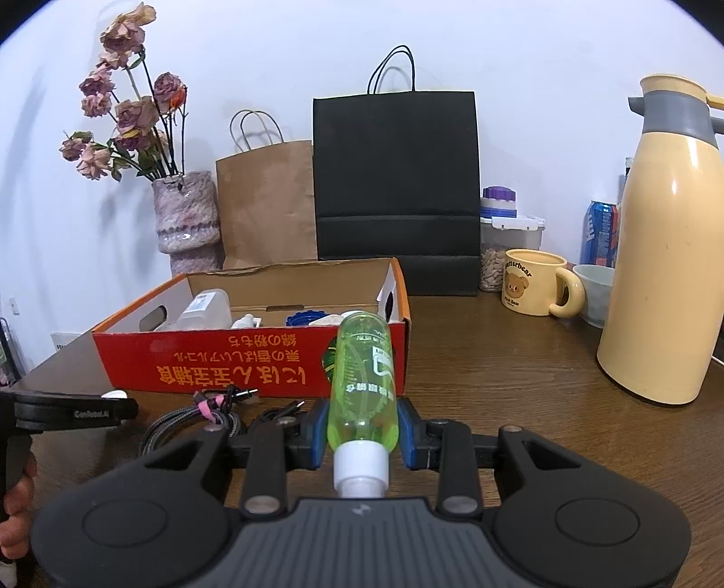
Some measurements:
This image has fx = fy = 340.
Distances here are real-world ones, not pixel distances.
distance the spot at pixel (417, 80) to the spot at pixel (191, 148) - 19.0 inches
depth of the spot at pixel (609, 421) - 8.7 inches
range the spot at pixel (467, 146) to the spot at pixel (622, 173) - 15.1 inches
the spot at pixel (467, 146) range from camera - 16.7 inches
